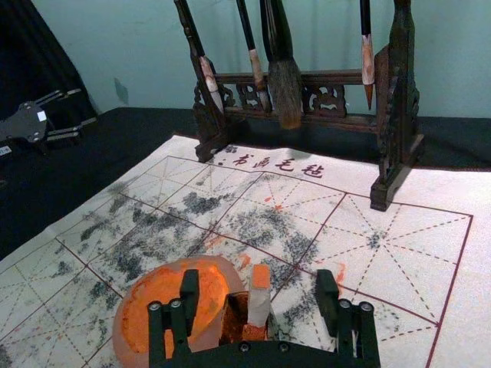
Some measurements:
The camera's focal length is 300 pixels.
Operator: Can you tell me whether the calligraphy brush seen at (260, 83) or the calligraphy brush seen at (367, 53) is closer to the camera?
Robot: The calligraphy brush seen at (367, 53).
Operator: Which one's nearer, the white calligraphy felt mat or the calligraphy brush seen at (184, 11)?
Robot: the white calligraphy felt mat
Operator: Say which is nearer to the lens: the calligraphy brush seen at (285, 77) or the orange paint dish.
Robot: That would be the orange paint dish.
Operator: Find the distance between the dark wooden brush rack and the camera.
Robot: Roughly 24.7 cm from the viewpoint.
